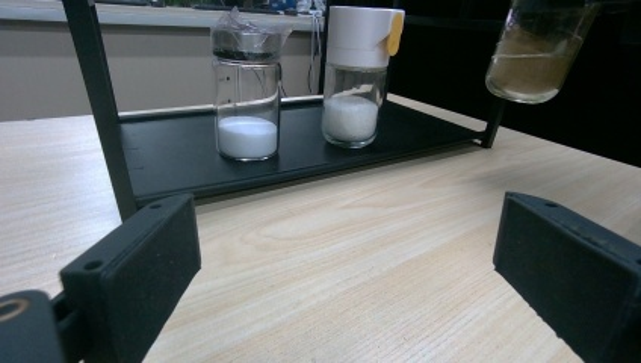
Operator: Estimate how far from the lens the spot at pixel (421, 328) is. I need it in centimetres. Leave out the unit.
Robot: 15.8
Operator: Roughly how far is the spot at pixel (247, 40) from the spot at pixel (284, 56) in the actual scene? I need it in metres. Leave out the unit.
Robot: 1.589
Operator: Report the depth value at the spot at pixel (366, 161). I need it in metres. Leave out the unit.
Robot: 0.308
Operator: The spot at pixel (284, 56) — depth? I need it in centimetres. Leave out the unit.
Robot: 173.1
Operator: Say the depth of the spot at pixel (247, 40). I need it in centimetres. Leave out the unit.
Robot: 24.6
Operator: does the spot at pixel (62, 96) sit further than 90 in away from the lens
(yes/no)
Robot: no
